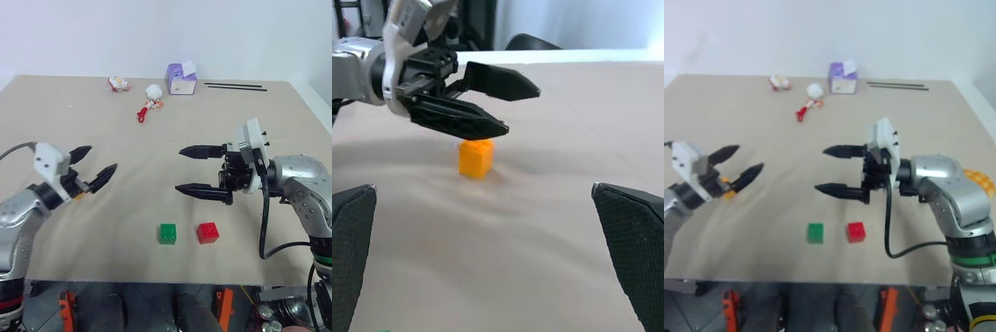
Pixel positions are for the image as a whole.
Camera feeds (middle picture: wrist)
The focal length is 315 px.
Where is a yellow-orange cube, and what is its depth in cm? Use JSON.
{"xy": [475, 157], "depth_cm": 34.2}
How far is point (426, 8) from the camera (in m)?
0.220
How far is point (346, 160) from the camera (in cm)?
38.5
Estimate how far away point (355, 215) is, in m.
0.081
